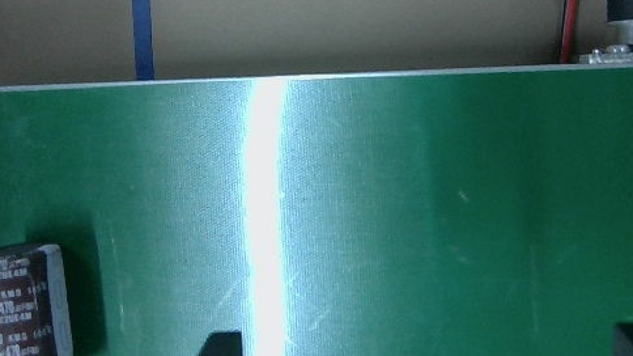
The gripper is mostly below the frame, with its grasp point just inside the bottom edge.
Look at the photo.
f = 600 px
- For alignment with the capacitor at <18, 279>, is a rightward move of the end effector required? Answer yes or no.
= no
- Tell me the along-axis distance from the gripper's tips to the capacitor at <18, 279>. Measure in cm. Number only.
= 6.2
